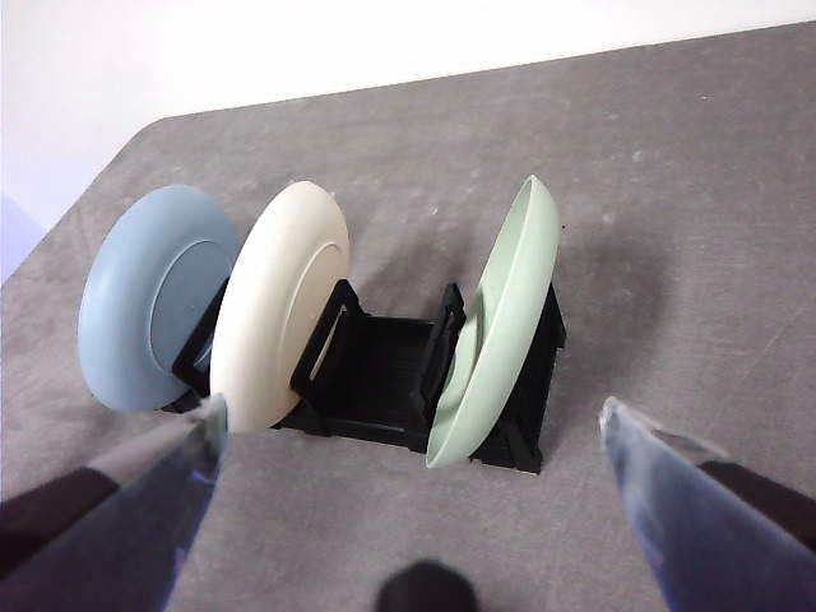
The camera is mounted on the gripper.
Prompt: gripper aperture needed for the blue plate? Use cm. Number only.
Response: 9.5

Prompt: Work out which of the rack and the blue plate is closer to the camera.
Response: blue plate

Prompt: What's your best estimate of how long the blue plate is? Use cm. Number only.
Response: 18.2

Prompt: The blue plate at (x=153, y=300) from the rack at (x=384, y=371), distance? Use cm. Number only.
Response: 19.1

